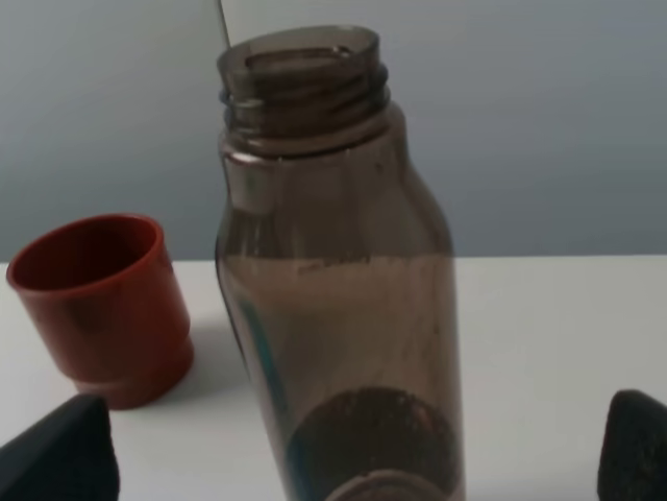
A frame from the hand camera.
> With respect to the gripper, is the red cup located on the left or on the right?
left
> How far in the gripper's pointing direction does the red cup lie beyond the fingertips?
approx. 22.8 cm
